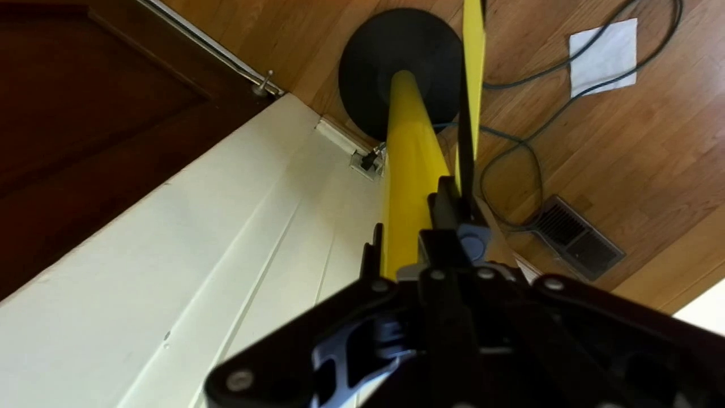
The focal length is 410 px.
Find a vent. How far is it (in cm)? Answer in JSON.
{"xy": [580, 244], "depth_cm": 131.6}
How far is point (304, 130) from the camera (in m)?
1.07
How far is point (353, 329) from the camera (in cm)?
10.5
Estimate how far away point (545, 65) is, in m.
1.12
